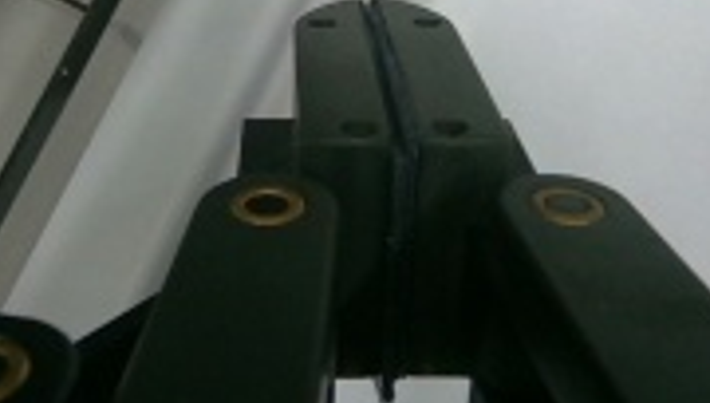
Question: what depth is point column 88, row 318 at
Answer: 138 millimetres

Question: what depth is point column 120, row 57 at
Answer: 137 millimetres

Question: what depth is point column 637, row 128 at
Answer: 143 millimetres

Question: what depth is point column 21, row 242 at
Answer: 137 millimetres

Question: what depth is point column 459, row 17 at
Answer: 141 millimetres

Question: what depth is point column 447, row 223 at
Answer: 85 millimetres

